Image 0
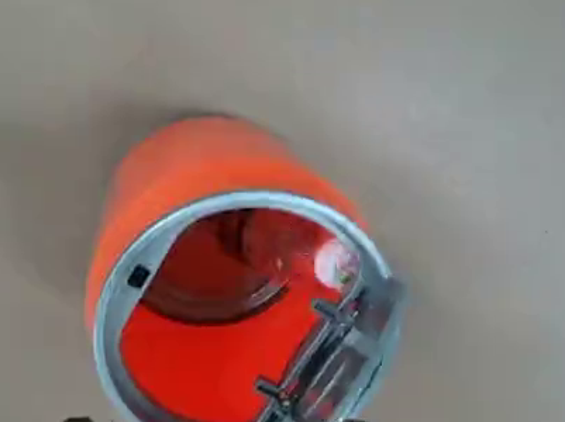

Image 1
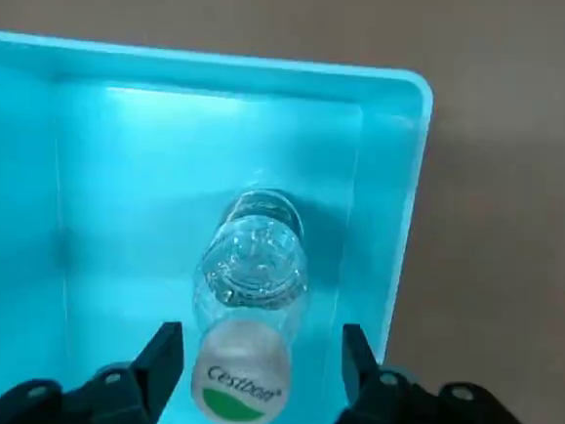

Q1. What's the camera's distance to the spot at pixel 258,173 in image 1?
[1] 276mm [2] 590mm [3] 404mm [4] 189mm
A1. 1

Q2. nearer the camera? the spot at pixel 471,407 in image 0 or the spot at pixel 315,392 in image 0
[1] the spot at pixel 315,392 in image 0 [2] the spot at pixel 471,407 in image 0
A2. 1

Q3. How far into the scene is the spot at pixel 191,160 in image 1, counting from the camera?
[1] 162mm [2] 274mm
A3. 2

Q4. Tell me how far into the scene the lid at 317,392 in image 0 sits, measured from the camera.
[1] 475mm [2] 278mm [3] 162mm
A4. 2

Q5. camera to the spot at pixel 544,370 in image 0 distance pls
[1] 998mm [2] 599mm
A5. 2

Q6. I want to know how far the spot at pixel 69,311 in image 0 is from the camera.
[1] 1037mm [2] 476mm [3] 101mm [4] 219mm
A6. 2

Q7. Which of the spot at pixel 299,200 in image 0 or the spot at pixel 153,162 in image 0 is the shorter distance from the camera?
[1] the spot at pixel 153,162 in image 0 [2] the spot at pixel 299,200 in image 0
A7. 2

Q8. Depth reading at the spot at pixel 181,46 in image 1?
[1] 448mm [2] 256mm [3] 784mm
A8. 2

